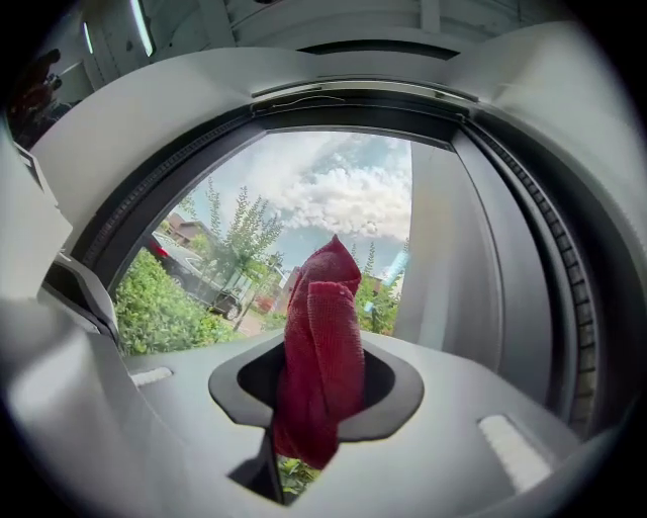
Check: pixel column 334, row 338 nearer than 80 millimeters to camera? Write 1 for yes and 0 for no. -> 1
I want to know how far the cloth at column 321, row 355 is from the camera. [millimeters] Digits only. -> 60
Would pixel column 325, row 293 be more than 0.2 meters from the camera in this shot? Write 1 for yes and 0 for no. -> 0
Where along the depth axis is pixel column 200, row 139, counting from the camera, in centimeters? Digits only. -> 29
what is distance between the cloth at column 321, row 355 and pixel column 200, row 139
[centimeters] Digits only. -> 55
